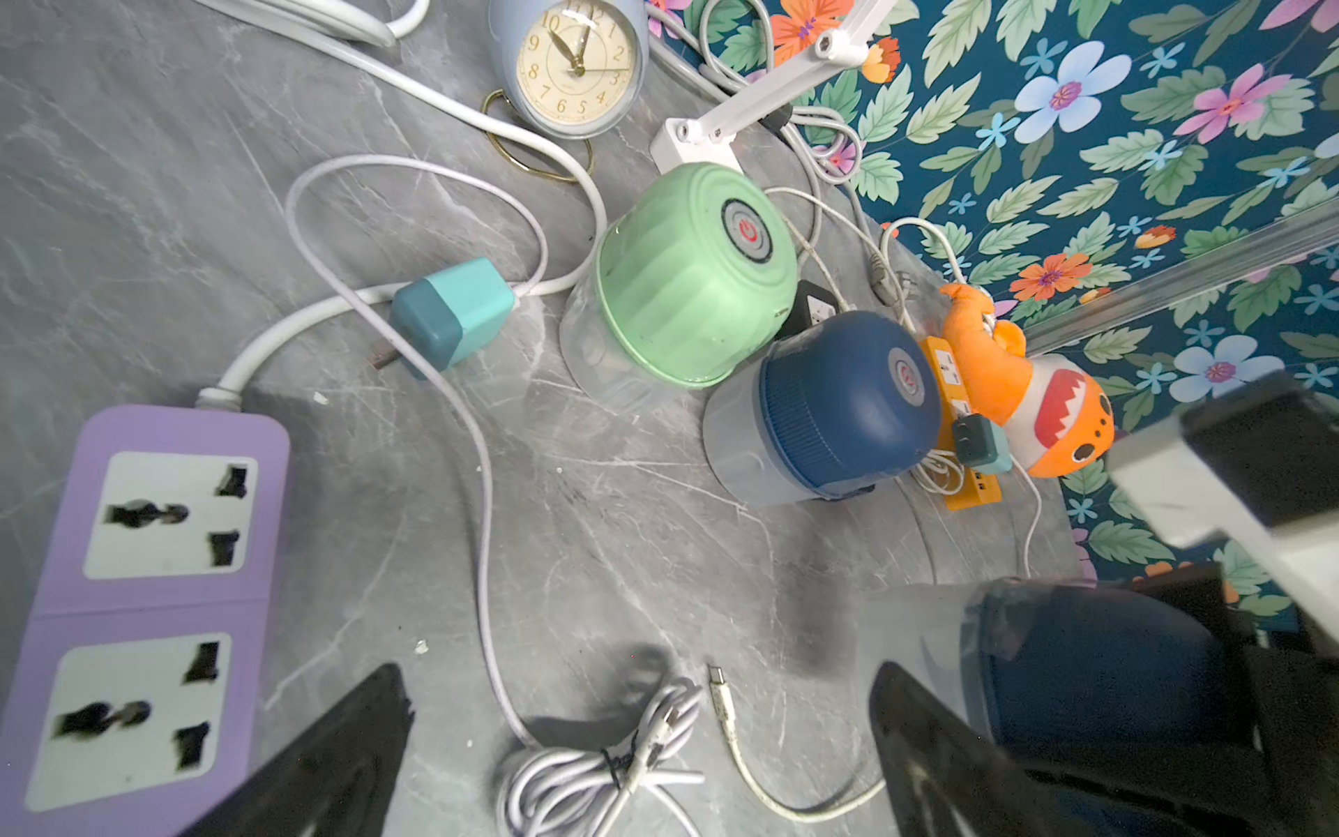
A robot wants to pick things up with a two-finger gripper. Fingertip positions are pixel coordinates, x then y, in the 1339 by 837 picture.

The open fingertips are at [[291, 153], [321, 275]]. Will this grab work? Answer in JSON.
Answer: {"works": false, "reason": "slips"}

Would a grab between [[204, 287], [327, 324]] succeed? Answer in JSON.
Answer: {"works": false, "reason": "misses"}

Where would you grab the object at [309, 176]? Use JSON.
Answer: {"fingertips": [[282, 169], [345, 205]]}

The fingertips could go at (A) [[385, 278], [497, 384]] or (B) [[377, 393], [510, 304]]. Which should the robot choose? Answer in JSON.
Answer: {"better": "A", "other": "blocked"}

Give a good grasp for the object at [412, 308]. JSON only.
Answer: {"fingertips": [[387, 293], [485, 374]]}

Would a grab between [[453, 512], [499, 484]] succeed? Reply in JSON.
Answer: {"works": true}

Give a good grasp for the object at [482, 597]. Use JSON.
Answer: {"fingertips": [[456, 523], [506, 517]]}

